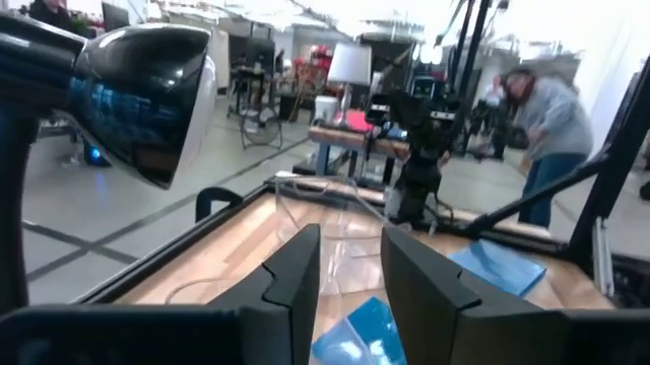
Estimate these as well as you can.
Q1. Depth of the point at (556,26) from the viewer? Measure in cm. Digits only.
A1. 407.3

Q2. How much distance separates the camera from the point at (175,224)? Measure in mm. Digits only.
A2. 2401

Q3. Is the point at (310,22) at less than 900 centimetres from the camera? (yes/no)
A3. Yes

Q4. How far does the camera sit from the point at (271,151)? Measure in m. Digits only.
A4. 4.587

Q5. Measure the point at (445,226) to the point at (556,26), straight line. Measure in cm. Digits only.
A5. 469.8

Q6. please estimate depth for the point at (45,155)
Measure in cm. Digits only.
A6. 324.8

